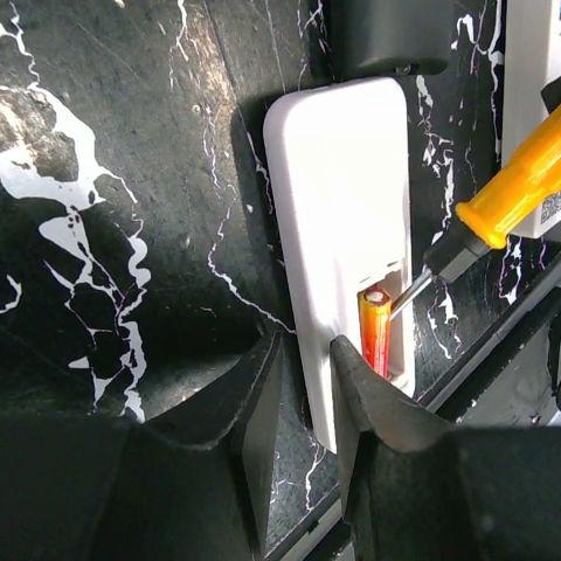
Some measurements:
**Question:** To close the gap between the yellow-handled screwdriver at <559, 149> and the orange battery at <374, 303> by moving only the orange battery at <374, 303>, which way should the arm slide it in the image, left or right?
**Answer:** Right.

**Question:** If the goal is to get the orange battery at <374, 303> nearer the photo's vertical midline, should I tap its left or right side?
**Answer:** Right.

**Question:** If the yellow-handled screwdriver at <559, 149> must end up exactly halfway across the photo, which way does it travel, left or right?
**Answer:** Left.

